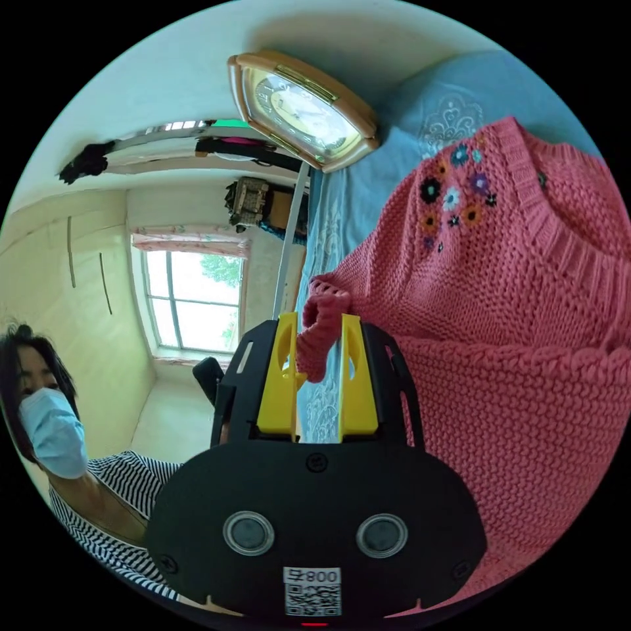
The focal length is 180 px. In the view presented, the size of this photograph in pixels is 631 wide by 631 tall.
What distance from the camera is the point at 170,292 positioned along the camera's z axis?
3086mm

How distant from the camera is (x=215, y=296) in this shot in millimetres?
3390

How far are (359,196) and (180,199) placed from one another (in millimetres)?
3309

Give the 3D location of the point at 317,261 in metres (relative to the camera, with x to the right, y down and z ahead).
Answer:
(0.000, -0.212, 0.640)

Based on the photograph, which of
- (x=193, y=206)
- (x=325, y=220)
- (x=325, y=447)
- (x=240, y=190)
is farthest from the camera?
(x=193, y=206)

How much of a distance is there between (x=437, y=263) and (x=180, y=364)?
5.10 m

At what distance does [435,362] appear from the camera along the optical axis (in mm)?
151

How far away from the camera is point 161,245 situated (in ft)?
7.87

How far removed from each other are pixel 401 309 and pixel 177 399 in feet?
17.27

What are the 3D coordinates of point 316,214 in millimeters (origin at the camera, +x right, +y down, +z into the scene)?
(-5, -432, 681)

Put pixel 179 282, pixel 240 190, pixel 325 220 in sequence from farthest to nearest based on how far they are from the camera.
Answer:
pixel 179 282 > pixel 240 190 > pixel 325 220

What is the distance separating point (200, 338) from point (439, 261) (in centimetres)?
480.7

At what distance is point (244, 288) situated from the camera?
3.31m

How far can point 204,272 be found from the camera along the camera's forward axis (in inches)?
120.44

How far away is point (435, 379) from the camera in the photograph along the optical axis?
147 millimetres

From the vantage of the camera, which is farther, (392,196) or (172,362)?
(172,362)

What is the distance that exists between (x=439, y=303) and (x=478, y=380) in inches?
3.48

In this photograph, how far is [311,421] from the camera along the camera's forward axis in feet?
1.85

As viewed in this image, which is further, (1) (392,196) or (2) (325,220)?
(2) (325,220)

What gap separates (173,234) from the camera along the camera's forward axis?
2.33 meters

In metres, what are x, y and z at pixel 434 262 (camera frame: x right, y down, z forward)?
(0.125, -0.062, 0.167)

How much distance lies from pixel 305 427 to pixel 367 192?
0.74m
